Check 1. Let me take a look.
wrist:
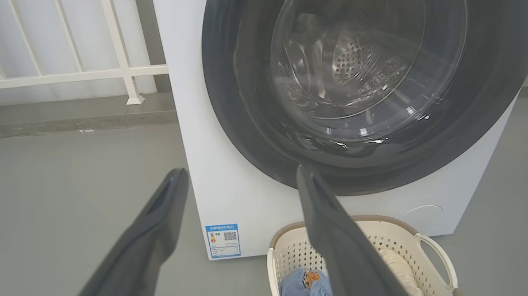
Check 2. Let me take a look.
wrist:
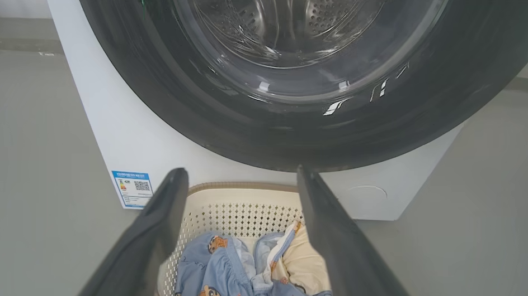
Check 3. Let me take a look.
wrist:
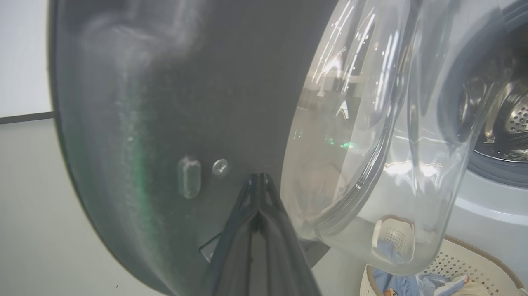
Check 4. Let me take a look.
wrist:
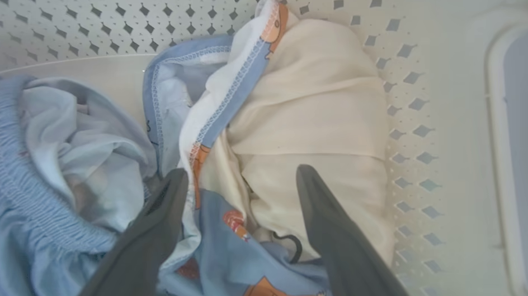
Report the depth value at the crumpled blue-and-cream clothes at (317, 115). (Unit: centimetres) 13.7 centimeters
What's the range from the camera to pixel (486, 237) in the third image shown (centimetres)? 41.7 centimeters
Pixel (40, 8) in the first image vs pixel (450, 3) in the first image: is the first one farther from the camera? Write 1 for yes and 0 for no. 1
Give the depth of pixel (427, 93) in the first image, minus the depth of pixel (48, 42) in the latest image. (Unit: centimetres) 34.4 centimeters
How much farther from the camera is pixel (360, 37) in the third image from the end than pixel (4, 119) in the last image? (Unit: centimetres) 27.5 centimeters
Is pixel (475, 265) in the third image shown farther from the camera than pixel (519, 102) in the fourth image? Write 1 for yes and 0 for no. 1
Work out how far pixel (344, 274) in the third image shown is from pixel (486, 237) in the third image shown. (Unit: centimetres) 32.4 centimeters
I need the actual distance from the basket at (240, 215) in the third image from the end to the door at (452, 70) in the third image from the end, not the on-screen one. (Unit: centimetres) 40.9 centimeters
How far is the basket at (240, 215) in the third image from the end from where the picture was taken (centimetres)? 54.3 centimeters
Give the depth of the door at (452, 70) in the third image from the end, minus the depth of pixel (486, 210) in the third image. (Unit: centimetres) -6.1 centimeters
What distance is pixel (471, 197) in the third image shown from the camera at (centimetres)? 40.8 centimeters
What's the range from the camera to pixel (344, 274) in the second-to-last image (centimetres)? 50.9 centimeters
